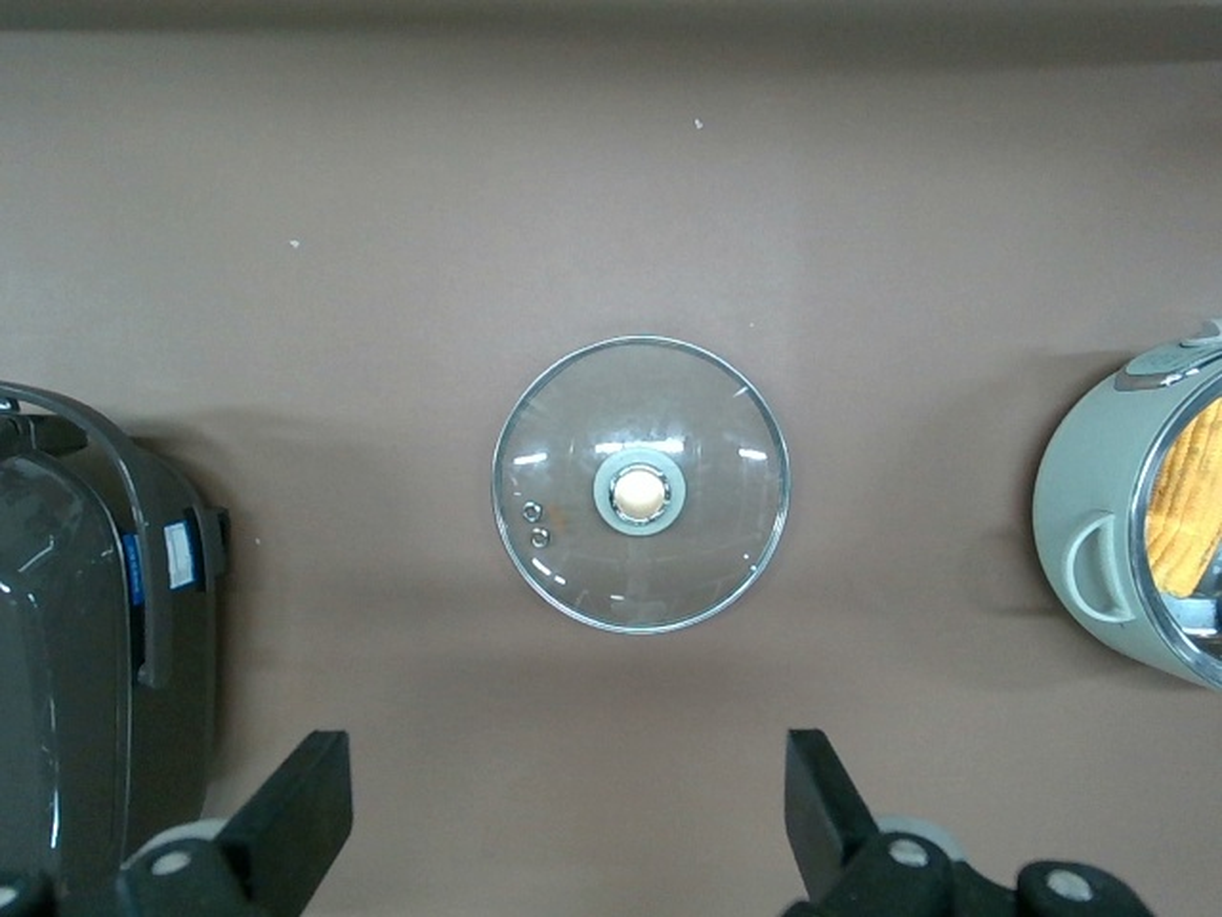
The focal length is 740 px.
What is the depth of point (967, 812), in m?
0.61
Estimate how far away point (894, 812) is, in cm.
61.1
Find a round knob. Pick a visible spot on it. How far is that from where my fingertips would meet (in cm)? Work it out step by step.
Where the fingertips would meet: at (570, 746), depth ≈ 16.4 cm
Round knob: at (638, 491), depth ≈ 57.8 cm
Forward = object depth - fingertip depth = 57.8 - 16.4 = 41.4 cm
Right of the fingertips ≈ 2.7 cm
Down from the fingertips ≈ -4.3 cm
Total distance = sqrt(forward^2 + right^2 + down^2) = sqrt(41.4^2 + 2.7^2 + (-4.3)^2) = 41.7 cm
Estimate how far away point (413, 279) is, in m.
0.60
